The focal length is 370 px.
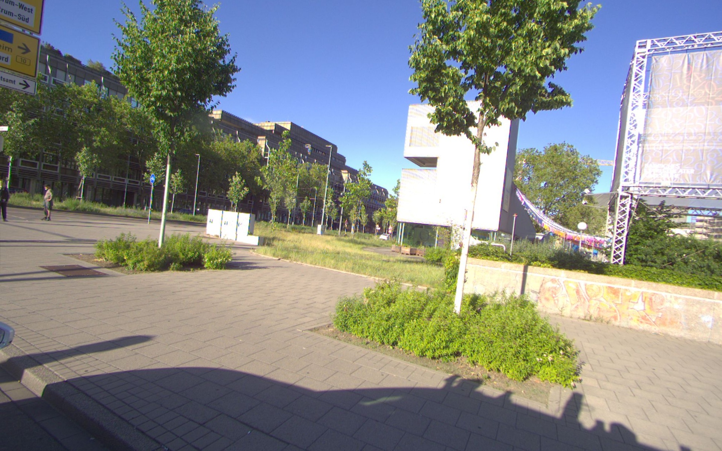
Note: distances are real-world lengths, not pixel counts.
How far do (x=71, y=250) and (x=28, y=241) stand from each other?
202 cm

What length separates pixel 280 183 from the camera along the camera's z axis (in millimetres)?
25167

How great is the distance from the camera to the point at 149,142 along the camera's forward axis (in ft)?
195

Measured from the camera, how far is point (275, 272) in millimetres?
9136

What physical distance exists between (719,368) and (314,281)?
23.1 feet

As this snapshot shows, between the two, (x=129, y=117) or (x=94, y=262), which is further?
(x=129, y=117)

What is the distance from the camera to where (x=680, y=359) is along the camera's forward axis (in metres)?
5.50

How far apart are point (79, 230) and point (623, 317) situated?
1844 cm

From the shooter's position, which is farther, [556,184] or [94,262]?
[556,184]

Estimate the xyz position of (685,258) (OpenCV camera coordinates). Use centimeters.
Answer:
(1087, 75, 1248)

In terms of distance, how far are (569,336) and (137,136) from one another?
2893 inches

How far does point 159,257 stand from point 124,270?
668mm

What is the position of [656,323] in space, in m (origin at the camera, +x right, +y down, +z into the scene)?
(5.65, 1.62, 7.13)

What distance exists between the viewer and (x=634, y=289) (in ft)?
24.1

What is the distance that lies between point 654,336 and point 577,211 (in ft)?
218

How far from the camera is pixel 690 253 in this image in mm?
12302

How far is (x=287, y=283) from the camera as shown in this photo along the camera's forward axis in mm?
7806

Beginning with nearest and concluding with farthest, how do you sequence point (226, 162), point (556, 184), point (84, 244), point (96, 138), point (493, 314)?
point (493, 314), point (84, 244), point (96, 138), point (556, 184), point (226, 162)

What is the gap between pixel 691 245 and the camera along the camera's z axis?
12373 millimetres

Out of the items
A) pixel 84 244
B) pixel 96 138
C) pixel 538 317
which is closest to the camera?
pixel 538 317

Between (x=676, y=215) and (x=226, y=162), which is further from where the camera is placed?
(x=226, y=162)

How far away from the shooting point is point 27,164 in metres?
53.3

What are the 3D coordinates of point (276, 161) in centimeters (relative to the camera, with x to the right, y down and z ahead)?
(-612, -509, 2645)
